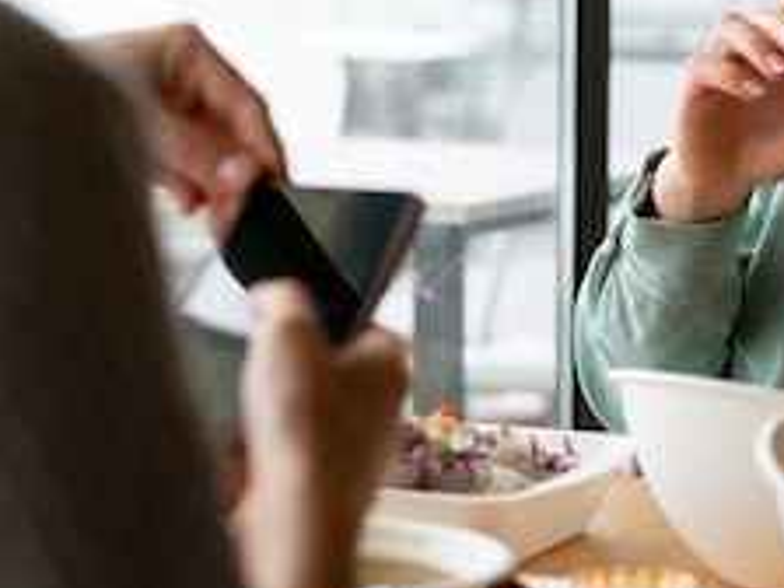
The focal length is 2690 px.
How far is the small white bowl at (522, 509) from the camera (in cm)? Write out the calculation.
Edge pixels: (374, 513), (628, 445)
Actual size ≈ 15.3 cm
Size in the image = √((628 - 374)² + (513 - 445)²) = 263 px
Distance = focal length × actual size / size in the image = 2690 × 15.3 / 263 = 156.5 cm
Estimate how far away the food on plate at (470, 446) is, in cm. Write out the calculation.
Edge pixels: (397, 448), (579, 461)
Actual size ≈ 10.9 cm
Size in the image = √((579 - 397)² + (461 - 448)²) = 182 px
Distance = focal length × actual size / size in the image = 2690 × 10.9 / 182 = 161.1 cm
